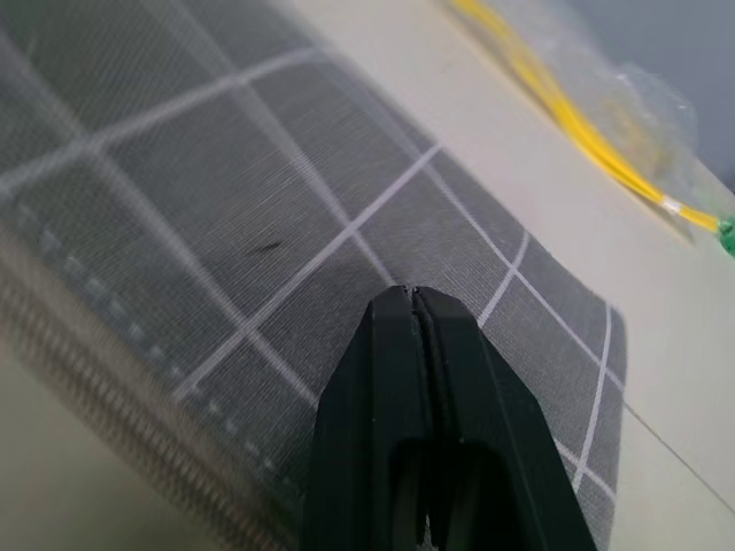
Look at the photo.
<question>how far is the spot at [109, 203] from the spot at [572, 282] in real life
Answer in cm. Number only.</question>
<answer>13.8</answer>
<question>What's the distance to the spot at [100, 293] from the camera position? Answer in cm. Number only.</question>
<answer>7.0</answer>
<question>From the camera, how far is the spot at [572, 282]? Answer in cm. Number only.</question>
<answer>15.3</answer>
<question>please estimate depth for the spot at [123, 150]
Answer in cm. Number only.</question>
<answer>7.9</answer>
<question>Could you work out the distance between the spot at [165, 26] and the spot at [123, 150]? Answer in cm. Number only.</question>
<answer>3.9</answer>
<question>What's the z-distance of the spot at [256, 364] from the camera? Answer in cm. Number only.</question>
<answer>7.9</answer>
